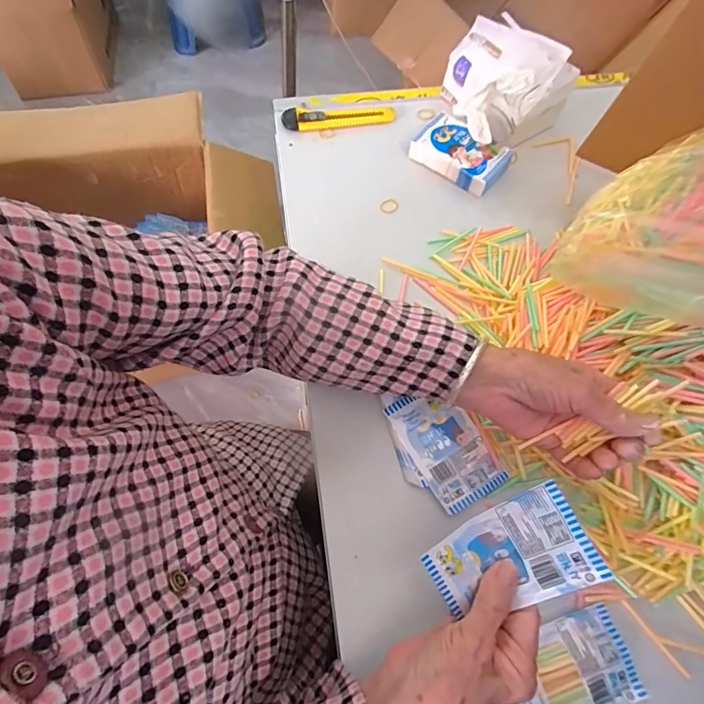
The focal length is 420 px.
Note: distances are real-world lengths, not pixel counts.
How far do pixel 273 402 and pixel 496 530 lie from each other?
2.762 ft

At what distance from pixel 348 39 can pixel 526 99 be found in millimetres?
1500

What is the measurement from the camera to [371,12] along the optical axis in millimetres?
1714

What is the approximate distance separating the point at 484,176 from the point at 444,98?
16.7cm

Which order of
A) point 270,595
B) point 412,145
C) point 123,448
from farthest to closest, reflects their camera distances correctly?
point 412,145 → point 270,595 → point 123,448

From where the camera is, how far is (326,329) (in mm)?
334

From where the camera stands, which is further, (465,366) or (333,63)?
(333,63)

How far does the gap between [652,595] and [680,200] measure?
1.156 ft

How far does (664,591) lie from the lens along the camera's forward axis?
13.97 inches

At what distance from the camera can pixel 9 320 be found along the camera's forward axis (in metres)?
0.158

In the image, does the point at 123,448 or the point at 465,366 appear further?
the point at 465,366

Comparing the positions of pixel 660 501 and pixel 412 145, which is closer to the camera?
pixel 660 501

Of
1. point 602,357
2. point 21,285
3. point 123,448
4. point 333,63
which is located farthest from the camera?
point 333,63

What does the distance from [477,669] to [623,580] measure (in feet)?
0.567

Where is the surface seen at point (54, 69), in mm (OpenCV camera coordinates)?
(-1053, -986, 1419)

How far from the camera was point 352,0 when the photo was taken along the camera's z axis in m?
1.663

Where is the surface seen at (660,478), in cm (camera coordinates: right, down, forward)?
(26.0, 11.1, 39.1)

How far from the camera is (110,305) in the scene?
0.215m

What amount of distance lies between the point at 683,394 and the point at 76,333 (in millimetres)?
468

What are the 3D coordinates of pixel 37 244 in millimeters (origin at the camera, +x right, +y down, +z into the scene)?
(-148, -50, 185)

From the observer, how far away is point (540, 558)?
11.36 inches

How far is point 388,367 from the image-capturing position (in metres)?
0.336

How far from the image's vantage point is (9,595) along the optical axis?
134 millimetres
